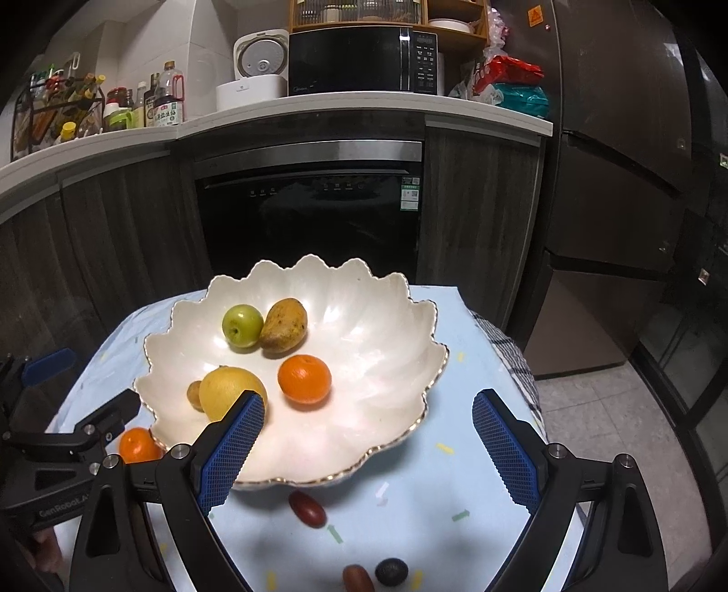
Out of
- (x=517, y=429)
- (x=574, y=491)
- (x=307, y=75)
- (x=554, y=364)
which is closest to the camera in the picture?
(x=574, y=491)

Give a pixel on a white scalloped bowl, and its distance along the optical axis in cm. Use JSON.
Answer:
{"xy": [391, 337], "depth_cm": 29.3}

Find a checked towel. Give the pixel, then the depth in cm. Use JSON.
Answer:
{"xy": [509, 351], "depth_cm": 30.6}

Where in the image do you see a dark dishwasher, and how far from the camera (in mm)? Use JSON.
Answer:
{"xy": [314, 214], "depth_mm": 662}

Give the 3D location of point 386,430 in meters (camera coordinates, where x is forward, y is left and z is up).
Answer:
(0.200, -0.014, -0.089)

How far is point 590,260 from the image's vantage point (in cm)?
61.3

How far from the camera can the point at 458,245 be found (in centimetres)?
71.2

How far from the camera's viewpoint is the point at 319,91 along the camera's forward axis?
2.018ft

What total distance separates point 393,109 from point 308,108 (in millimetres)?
189

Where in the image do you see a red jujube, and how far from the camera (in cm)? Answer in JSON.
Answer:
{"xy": [308, 509], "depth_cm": 15.5}

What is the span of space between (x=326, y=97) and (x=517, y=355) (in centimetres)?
61.0

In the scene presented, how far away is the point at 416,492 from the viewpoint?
6.98 inches

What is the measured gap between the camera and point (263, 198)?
2.071ft

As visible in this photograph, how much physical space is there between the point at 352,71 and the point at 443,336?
77.2cm

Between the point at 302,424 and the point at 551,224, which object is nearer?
the point at 302,424

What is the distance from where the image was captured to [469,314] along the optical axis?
35.3 centimetres

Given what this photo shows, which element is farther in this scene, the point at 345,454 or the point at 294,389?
the point at 294,389

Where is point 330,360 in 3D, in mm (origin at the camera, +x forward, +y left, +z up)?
(293, 40, -51)

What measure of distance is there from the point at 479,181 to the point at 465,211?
0.285 feet

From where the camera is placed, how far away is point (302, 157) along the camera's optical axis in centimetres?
57.7

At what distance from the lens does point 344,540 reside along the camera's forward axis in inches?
5.79

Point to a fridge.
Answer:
[614, 182]
